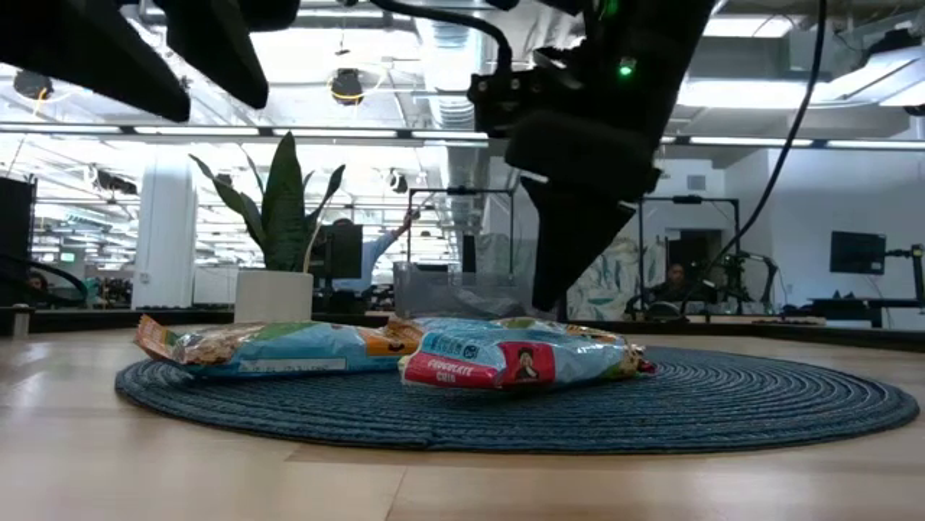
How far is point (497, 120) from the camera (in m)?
0.271
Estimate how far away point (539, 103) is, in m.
0.258
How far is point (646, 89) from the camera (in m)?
0.241
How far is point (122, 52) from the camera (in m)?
0.146
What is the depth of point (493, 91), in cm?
25.1
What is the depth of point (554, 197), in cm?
24.2
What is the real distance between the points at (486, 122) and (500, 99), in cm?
2.5
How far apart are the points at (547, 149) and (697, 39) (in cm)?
12.3
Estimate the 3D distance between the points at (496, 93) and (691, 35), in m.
0.102
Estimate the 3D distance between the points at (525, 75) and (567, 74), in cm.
2.3
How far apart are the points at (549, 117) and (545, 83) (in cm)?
7.6
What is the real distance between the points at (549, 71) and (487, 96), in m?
0.039
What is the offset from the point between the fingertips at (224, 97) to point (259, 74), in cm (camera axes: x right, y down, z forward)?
0.9, -1.1, 0.7
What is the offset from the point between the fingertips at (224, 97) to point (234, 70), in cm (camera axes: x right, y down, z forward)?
-0.2, -1.4, 1.2
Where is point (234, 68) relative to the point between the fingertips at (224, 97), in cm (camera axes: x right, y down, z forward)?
-0.2, -1.5, 1.2
